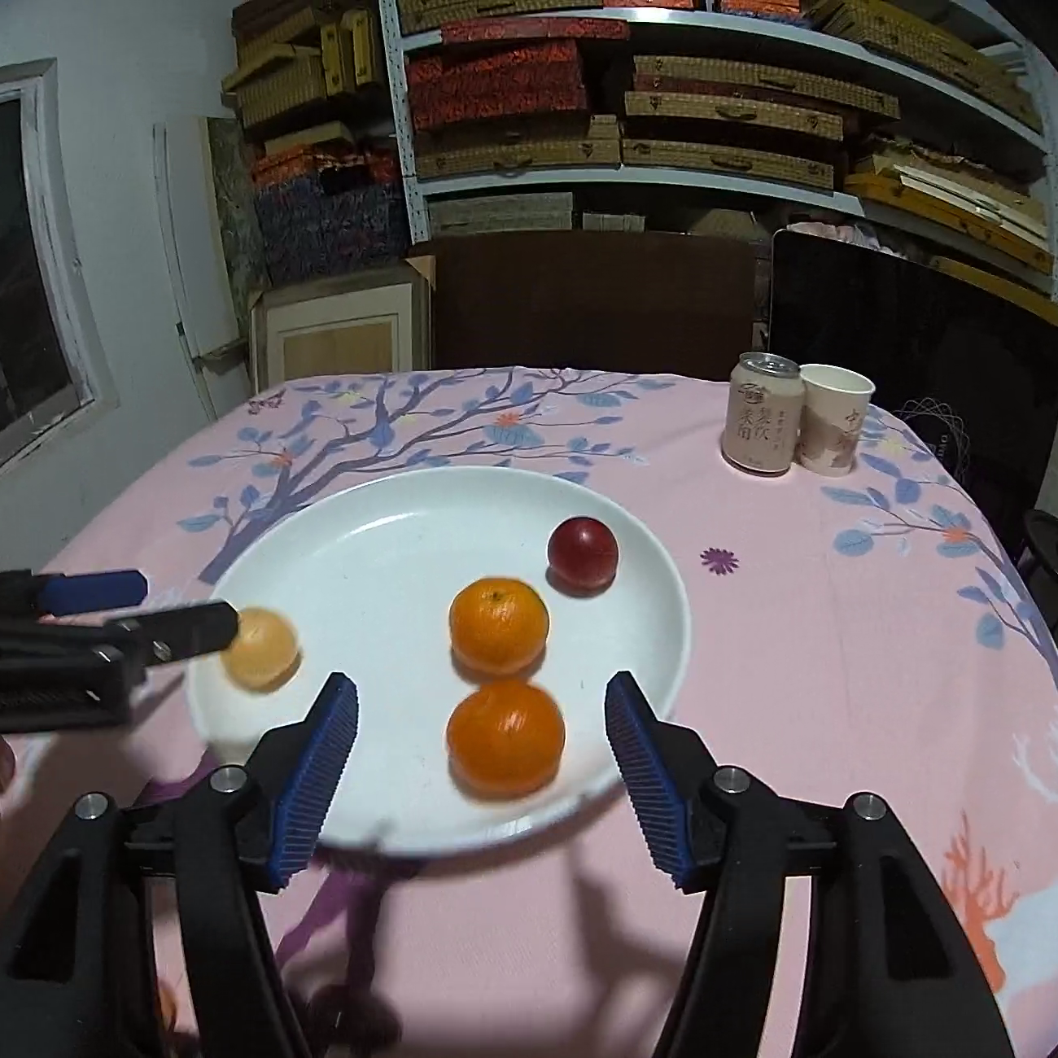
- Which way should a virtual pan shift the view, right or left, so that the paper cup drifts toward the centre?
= right
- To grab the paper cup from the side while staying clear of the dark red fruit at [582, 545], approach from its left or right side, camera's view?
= right
